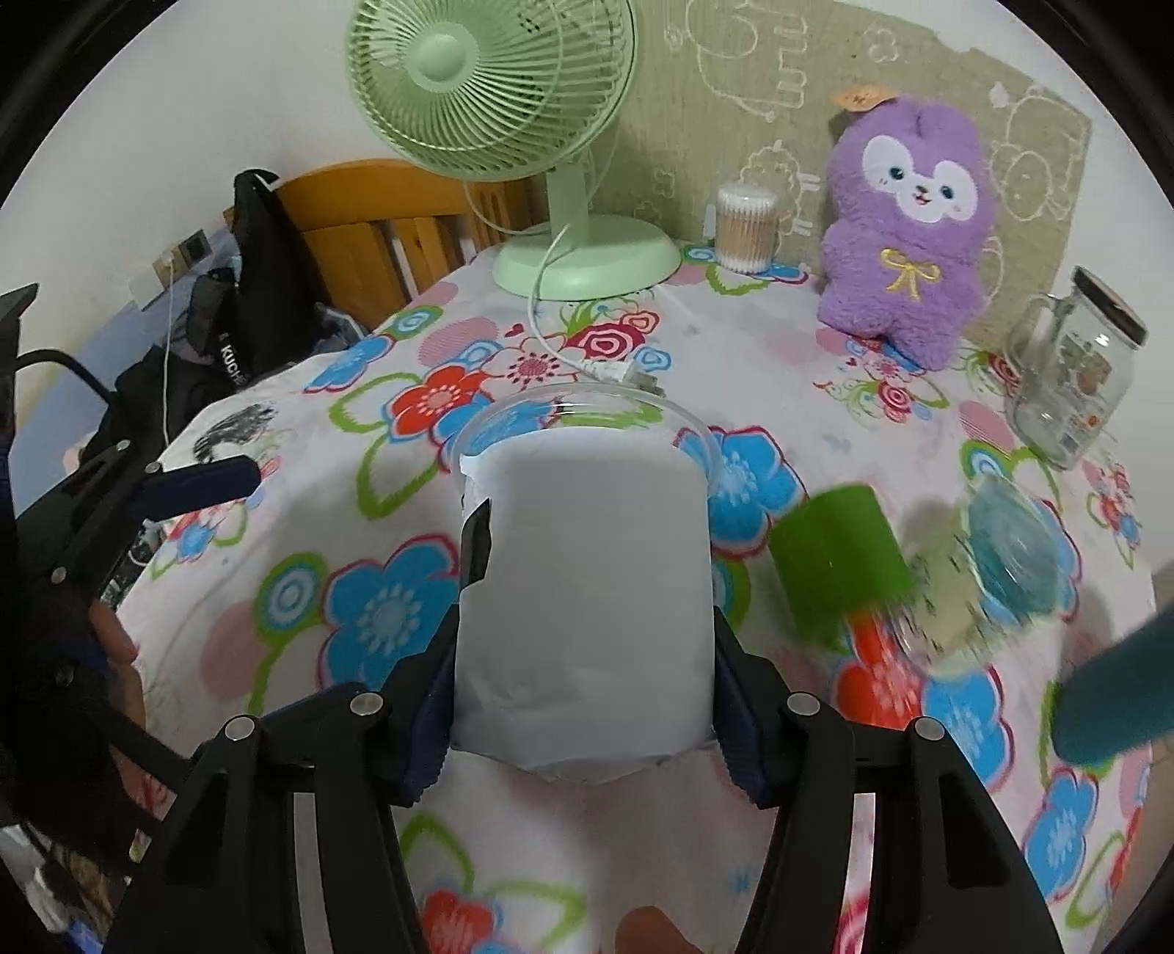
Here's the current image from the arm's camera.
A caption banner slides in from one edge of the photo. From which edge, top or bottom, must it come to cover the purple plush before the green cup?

top

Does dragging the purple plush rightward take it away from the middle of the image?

yes

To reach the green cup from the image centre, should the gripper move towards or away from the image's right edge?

towards

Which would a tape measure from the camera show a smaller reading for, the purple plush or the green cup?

the green cup

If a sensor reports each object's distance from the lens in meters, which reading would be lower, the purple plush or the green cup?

the green cup

